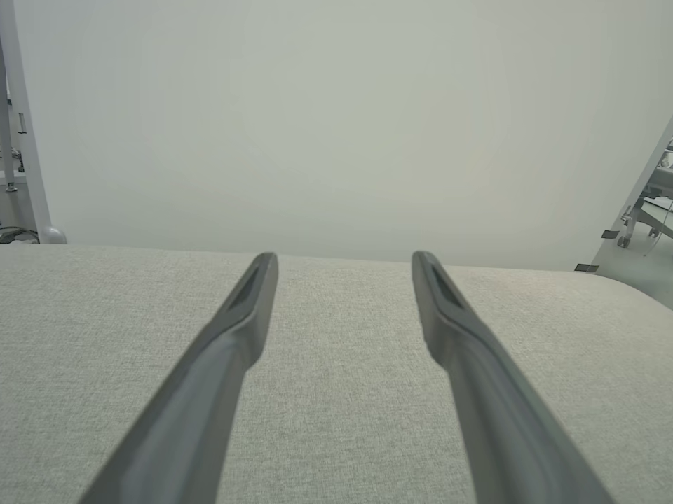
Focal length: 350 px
- What distance separates the surface at 163,93 from the camera? [centimetres]
- Roughly 55.0 centimeters.
- Looking at this photo, what's the depth of the surface at 541,438? [centimetres]
- Roughly 5.7 centimeters.
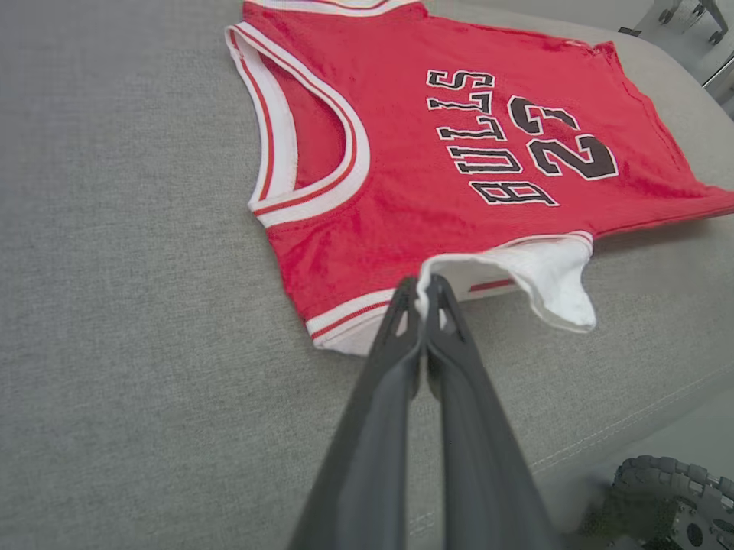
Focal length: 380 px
- What distance separates the surface at 122,374 from the camera? [centimetres]
- Roughly 18.6 centimeters.
- Looking at this photo, what's the depth of the surface at 494,341? [centimetres]
- Roughly 23.3 centimeters.
